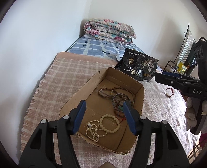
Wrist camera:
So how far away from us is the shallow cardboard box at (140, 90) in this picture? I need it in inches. around 11.4in
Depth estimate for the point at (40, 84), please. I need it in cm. around 23.4cm
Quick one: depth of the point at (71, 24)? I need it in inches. around 19.7in
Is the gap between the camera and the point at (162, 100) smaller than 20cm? no
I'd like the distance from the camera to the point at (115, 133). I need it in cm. around 18.4cm
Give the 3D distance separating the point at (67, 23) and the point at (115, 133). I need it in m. around 0.670m
